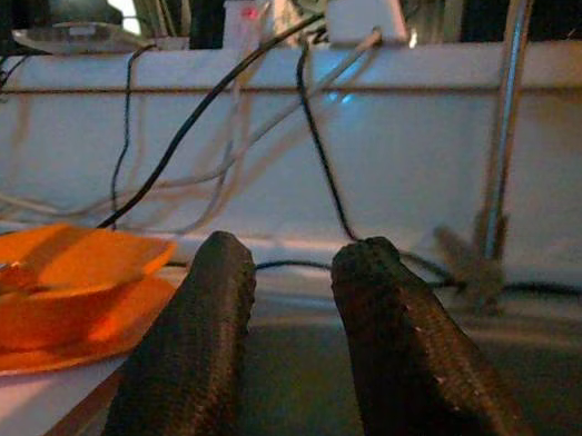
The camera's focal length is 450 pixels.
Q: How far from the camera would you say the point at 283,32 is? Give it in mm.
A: 436 mm
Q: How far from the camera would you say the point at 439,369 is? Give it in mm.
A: 62 mm
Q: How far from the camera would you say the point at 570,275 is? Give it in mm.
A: 456 mm
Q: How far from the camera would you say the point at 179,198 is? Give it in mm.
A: 505 mm
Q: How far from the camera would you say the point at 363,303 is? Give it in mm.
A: 85 mm
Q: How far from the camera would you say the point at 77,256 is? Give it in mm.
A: 400 mm
